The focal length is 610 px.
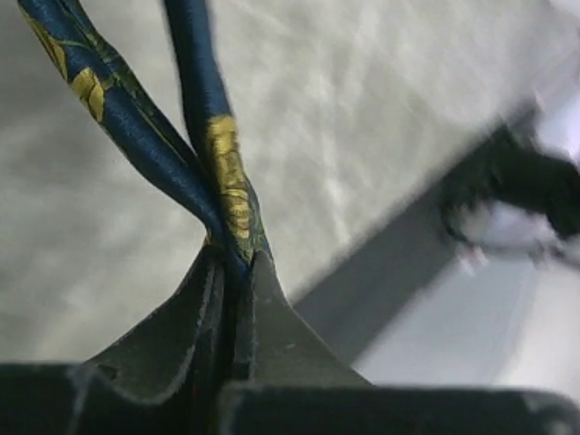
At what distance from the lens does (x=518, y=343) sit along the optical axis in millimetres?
837

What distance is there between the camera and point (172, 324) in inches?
3.79

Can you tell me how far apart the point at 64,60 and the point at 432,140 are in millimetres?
372

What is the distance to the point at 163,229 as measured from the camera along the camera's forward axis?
26.0 centimetres

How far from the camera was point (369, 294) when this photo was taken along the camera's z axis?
462 mm

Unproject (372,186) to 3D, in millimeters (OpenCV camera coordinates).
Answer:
(55, -21, 408)

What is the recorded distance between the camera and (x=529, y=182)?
540mm

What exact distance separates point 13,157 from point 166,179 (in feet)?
0.294

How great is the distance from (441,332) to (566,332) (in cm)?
24.8

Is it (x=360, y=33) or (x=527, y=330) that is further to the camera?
(x=527, y=330)

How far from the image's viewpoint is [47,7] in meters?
0.124

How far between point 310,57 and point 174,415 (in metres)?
0.266

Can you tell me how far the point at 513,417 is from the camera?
3.3 cm

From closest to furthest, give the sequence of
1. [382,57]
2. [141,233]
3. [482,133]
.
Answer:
1. [141,233]
2. [382,57]
3. [482,133]

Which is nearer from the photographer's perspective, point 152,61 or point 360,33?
point 152,61

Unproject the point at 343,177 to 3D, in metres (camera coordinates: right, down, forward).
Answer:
(0.032, -0.024, 0.369)

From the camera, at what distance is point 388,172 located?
41.8 cm

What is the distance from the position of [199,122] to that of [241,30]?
140mm

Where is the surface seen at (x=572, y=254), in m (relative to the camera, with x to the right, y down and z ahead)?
(0.365, 0.047, 0.805)

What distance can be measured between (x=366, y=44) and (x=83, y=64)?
24.0cm

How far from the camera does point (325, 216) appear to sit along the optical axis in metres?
0.370

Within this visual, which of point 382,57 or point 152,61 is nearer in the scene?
point 152,61

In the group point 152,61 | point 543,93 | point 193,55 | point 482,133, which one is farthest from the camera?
point 543,93
